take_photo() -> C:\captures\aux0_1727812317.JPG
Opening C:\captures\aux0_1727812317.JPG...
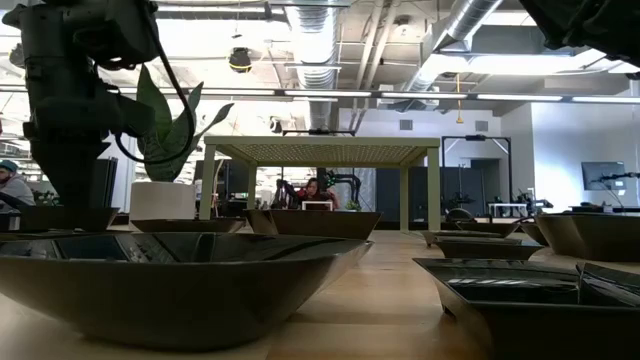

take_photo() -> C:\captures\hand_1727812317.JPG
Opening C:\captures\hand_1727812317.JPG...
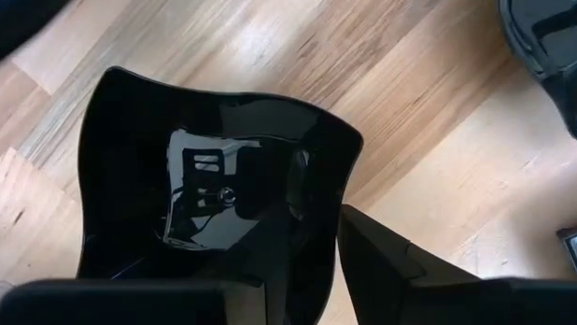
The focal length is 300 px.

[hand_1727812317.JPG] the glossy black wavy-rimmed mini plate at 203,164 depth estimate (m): 0.124
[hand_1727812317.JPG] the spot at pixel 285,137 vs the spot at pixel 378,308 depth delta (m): 0.054
